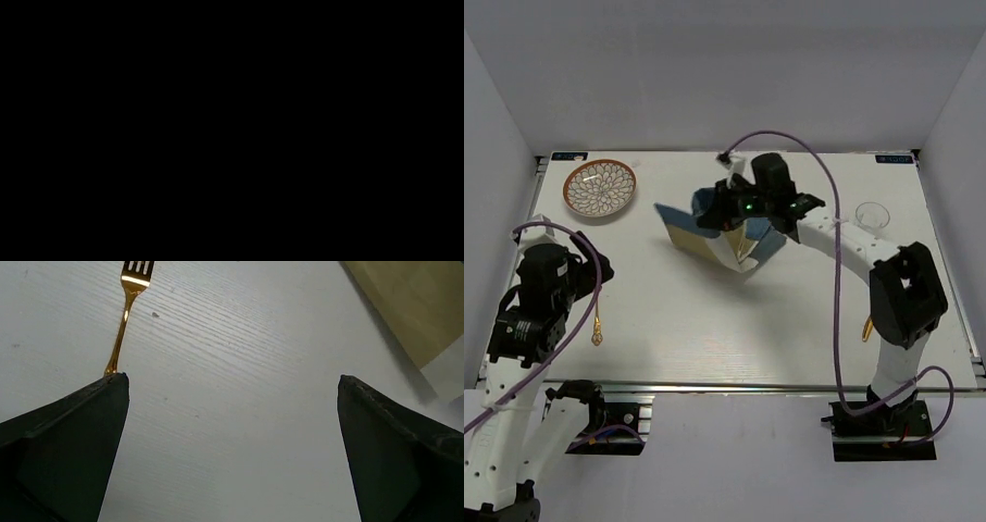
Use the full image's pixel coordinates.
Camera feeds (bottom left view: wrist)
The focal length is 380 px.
- Camera distance of the fork at column 134, row 282 (mm)? Digits only.
= 356
- From the wrist camera view, how far is the placemat at column 455, row 289 from the fingertips (mm)? Digits only.
= 319
- Sideways move to line up with the fork at column 134, row 282, please. In mm, please. Digits only. Use signs: + is left.
= 99
